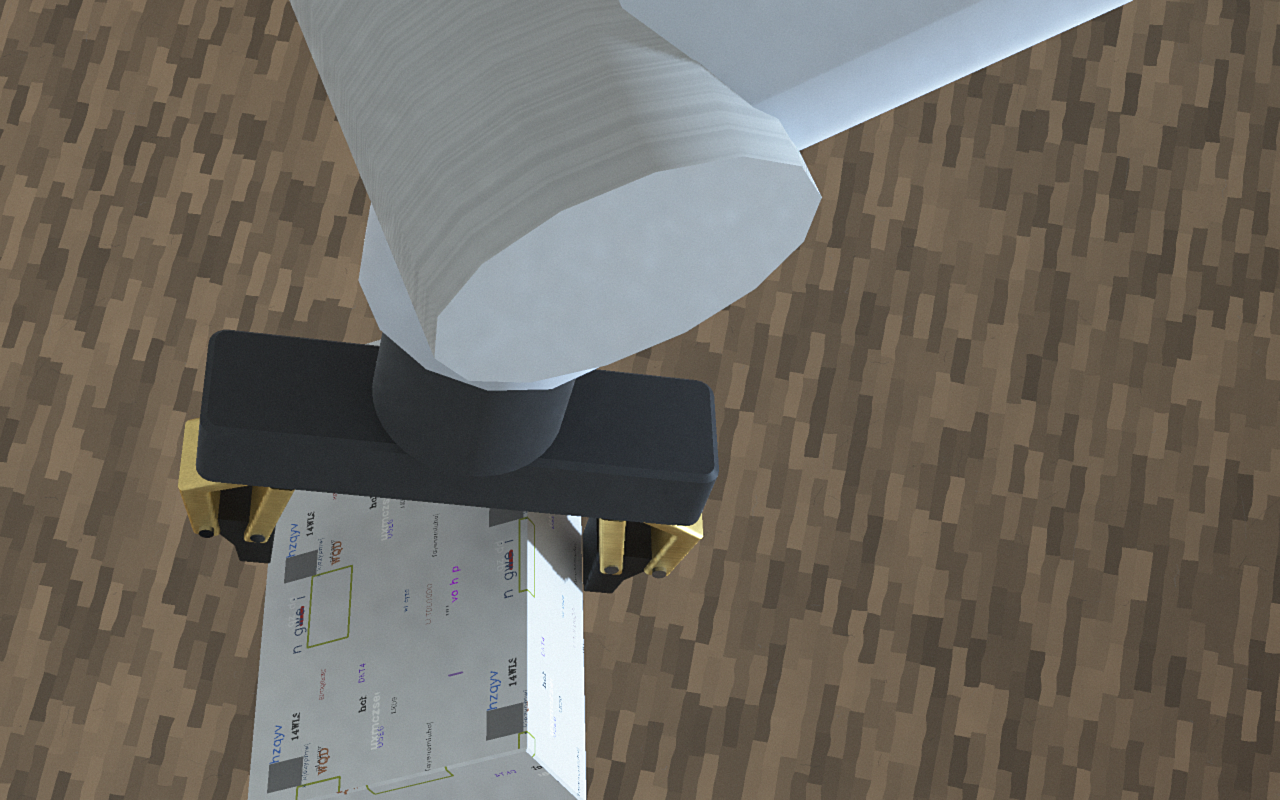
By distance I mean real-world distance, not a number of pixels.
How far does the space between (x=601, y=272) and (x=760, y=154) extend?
0.047m

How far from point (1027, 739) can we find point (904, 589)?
0.175 meters

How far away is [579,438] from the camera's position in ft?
1.976

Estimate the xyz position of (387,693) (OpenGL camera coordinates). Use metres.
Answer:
(-0.075, -0.087, -0.625)

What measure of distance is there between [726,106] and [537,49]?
1.68 inches

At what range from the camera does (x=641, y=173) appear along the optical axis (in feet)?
1.452

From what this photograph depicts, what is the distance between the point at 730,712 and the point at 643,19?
151.9 cm

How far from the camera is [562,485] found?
60.3 cm

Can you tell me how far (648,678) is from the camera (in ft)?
6.395

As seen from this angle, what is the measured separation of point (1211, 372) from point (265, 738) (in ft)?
4.956

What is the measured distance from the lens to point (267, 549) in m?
0.639

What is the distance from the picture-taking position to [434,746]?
60.7 cm

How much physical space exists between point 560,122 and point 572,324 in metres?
0.064

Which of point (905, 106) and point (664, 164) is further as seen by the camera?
point (905, 106)

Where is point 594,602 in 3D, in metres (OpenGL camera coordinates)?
(-0.042, -0.189, -1.977)

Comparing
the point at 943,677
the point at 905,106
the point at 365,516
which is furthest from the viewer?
the point at 905,106

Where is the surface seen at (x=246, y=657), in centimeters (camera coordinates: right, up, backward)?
(-37.0, -24.2, -199.2)

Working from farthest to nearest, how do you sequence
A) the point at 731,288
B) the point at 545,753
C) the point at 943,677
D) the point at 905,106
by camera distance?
1. the point at 905,106
2. the point at 943,677
3. the point at 545,753
4. the point at 731,288

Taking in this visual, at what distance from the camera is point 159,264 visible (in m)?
2.133

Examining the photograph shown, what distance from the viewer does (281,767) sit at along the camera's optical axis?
0.626 m

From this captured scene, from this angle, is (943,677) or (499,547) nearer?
(499,547)

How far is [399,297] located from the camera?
1.723 ft

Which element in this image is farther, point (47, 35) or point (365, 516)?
point (47, 35)
